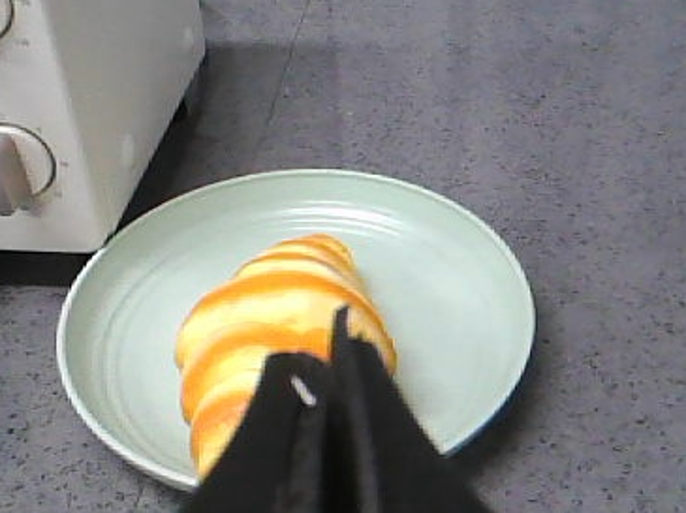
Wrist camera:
Report fingertip-to-plate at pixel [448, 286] range. Measure in metres.
Answer: 0.307
Is the bread leftward or rightward of the gripper?
Answer: left
How far must the jaws travel forward to reach the level of the bread? Measure in metres.
Answer: 0.194
